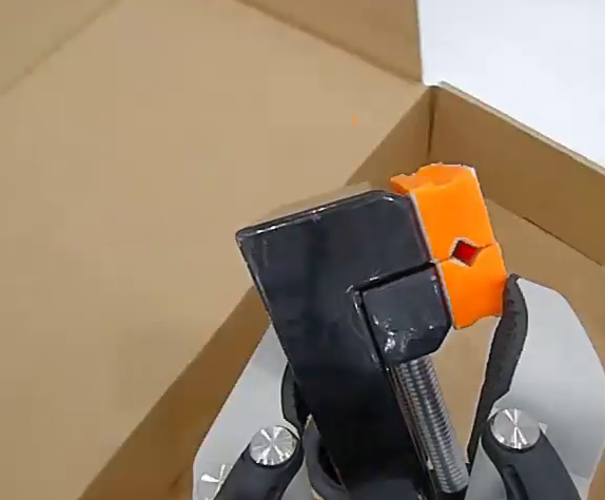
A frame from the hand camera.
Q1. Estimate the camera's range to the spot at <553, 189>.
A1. About 0.272 metres

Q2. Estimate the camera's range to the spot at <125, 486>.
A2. About 0.233 metres

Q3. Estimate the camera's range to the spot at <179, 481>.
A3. About 0.267 metres

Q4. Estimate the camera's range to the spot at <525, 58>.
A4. About 1.211 metres

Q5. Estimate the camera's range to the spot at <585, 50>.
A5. About 1.196 metres

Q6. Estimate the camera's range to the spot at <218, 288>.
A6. About 0.241 metres

